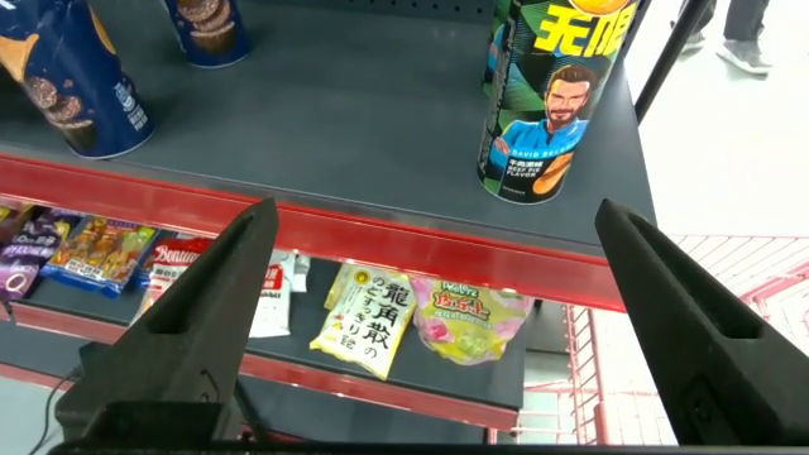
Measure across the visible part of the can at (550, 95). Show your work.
Physical size ≈ 5.7 cm
Edge pixels: (493, 81), (594, 106)
Size in the image = √((594 - 493)² + (106 - 81)²) = 104 px
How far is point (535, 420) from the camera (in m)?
1.065
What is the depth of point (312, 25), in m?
0.470
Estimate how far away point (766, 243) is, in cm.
56.7
